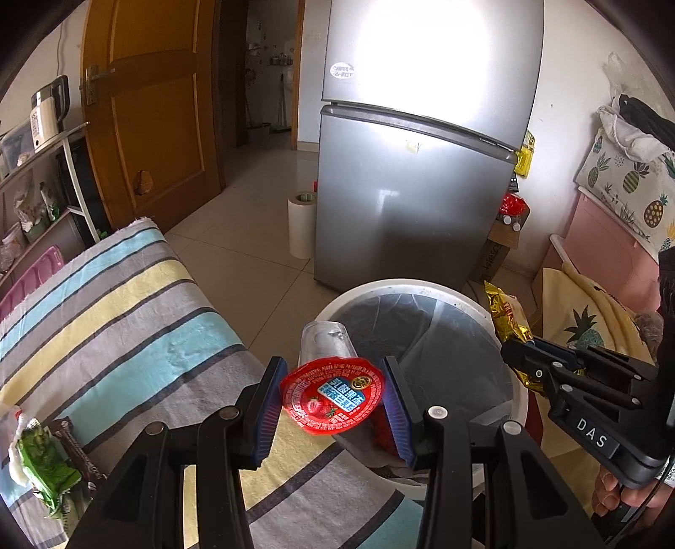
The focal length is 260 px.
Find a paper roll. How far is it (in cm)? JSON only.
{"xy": [302, 226], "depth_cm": 94.3}
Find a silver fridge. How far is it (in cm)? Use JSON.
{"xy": [422, 169], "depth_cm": 52.4}
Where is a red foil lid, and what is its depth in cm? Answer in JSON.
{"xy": [333, 393], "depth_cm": 10.1}
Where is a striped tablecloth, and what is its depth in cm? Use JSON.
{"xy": [127, 321], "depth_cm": 18.5}
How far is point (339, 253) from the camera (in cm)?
79.3
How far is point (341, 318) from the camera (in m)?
0.285
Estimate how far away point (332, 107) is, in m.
0.513
